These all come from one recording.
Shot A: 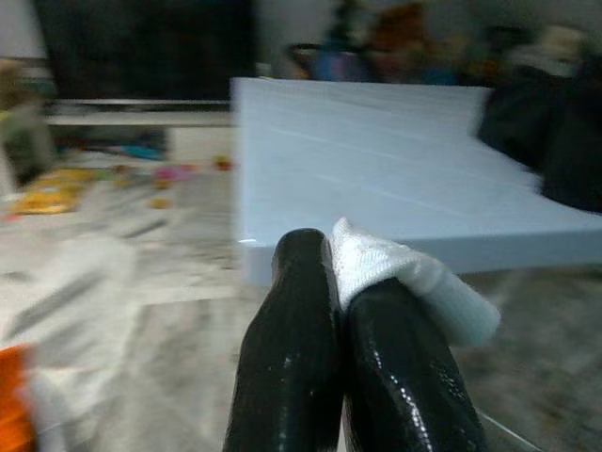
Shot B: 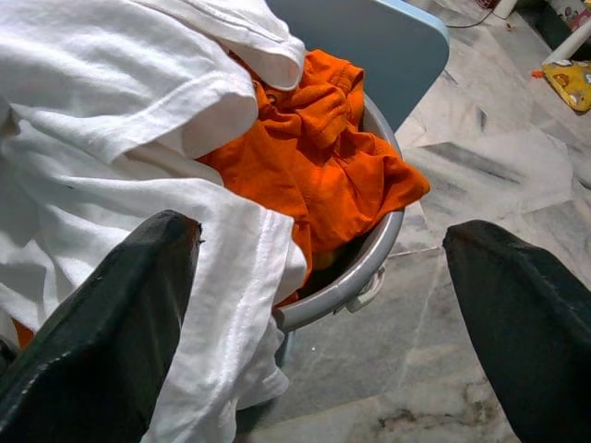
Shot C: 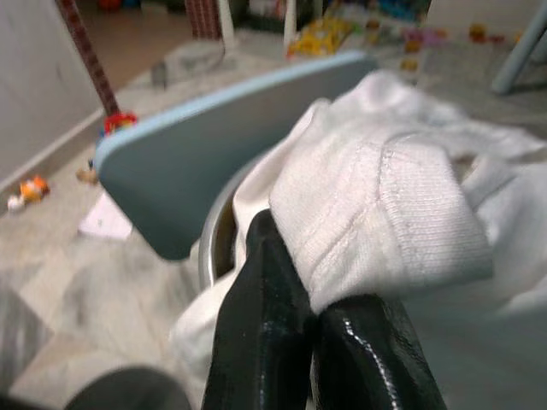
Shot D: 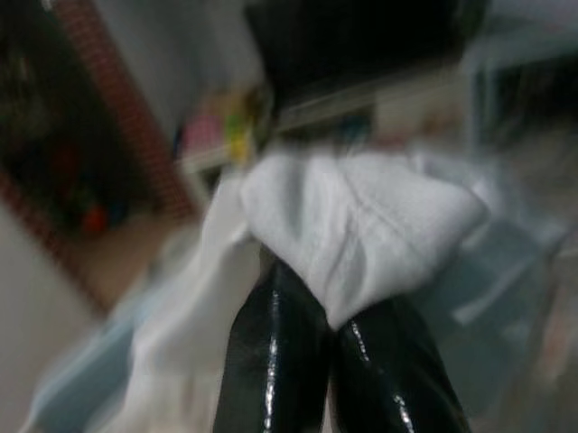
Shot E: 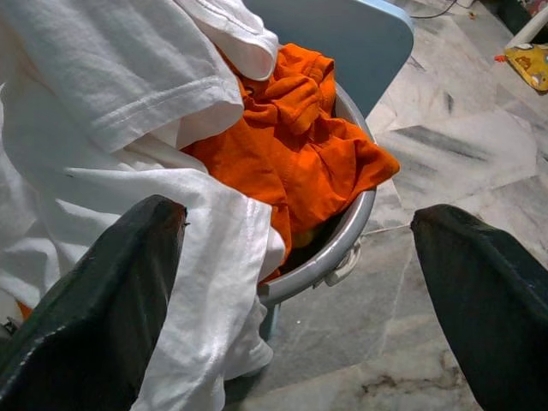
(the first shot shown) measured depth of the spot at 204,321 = 116 cm.
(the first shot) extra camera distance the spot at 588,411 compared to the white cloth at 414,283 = 91 cm.
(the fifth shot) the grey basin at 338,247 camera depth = 27 cm.
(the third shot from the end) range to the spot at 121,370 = 81 cm.
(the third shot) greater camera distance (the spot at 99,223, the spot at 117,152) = The spot at 99,223.
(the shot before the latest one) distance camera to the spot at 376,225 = 7 cm.
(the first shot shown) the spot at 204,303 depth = 122 cm.
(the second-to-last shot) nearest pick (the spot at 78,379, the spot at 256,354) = The spot at 256,354.
